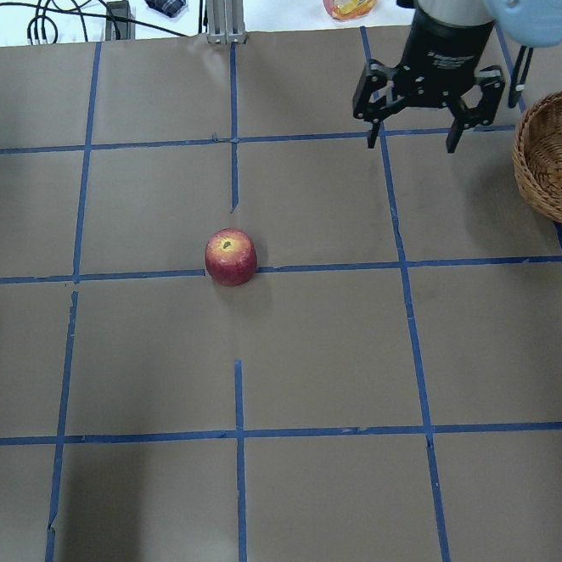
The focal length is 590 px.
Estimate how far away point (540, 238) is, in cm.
87.4
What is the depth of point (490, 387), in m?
0.796
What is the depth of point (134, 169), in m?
0.972
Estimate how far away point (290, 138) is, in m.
0.981
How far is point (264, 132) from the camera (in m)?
0.986
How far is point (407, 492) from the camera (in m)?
0.743
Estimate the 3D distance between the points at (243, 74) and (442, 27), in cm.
54.0
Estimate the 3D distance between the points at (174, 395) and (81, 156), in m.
0.439
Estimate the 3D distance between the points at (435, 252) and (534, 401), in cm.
24.3
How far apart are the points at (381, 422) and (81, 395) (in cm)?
40.9
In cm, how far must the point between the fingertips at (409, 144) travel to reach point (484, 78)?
11.2
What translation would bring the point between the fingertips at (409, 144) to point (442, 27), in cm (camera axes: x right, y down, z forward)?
-1.9, -7.1, -15.6
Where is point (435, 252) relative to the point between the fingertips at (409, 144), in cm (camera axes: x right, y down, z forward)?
9.4, 11.8, 17.9
